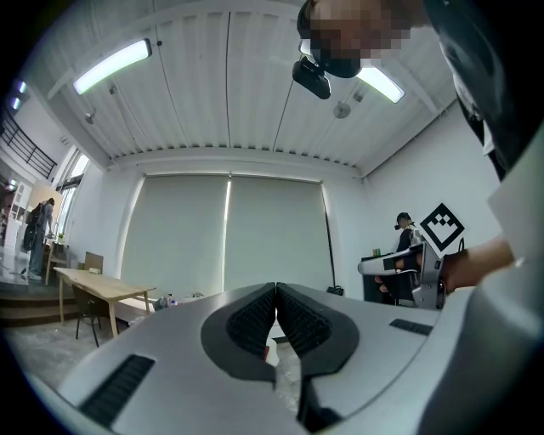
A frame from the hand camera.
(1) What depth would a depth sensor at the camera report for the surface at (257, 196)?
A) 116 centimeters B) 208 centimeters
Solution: B)
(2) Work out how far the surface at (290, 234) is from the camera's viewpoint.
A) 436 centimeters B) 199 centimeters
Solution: B)
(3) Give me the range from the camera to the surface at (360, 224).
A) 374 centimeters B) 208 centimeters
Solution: B)
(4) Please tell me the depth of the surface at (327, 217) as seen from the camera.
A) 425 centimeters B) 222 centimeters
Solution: B)
